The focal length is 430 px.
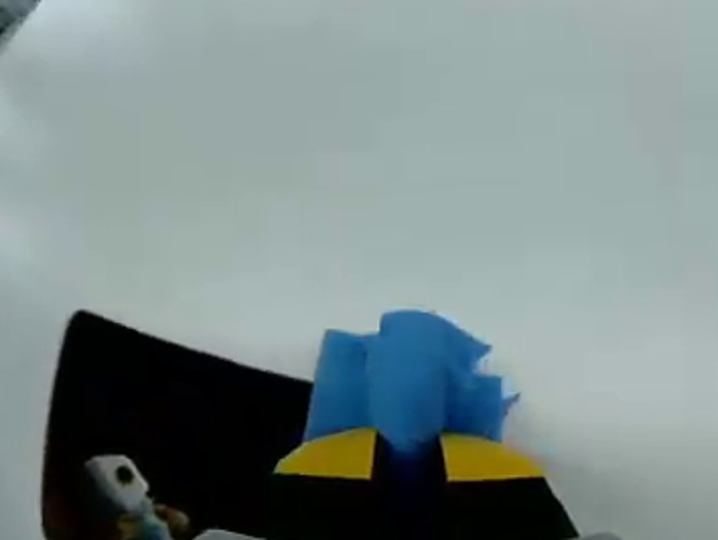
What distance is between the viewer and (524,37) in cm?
19.8

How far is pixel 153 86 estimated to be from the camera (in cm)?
26.1

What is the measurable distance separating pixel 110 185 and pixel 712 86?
37.0 cm

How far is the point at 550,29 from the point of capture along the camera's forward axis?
0.196 m

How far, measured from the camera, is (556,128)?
0.581 ft

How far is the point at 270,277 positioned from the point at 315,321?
0.099 ft

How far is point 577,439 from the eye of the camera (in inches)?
5.43

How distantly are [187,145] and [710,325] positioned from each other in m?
0.284

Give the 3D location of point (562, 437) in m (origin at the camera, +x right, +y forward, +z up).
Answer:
(0.075, 0.140, -0.065)

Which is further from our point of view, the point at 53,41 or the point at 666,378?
the point at 53,41

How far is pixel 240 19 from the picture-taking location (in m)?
0.261

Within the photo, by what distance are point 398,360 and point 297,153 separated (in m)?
0.131

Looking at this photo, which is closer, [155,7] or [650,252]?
[650,252]

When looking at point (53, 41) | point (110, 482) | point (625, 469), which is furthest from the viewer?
point (53, 41)

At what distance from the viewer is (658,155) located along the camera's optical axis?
0.526 feet

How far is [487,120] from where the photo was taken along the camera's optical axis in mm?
187

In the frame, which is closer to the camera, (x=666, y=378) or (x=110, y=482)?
(x=666, y=378)

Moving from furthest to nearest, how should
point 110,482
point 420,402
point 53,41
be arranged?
point 53,41 → point 110,482 → point 420,402

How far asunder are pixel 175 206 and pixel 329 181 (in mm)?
90

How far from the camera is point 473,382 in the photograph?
11.6cm

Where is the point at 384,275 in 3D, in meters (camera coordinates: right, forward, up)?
(0.011, 0.177, -0.002)

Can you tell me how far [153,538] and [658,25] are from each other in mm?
396

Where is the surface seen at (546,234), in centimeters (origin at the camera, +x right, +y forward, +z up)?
(7.7, 16.4, 1.4)
